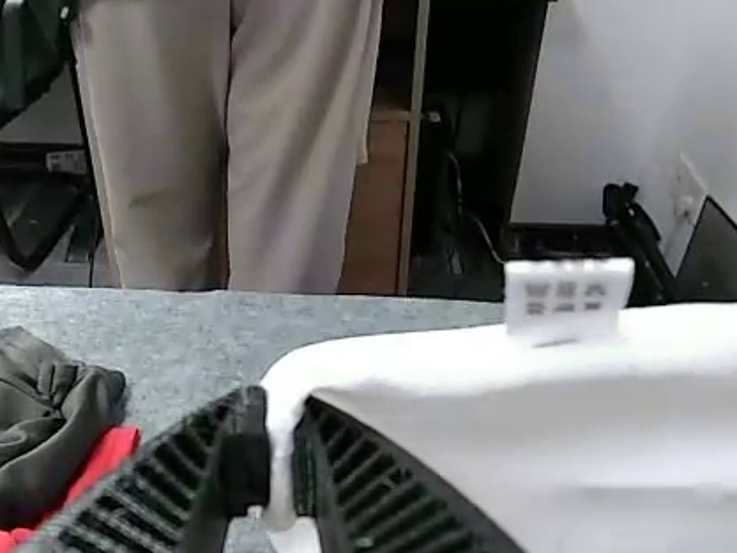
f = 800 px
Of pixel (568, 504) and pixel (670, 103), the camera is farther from pixel (670, 103).
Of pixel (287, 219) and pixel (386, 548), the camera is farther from pixel (287, 219).
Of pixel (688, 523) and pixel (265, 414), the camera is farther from pixel (688, 523).
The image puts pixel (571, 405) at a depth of six inches.
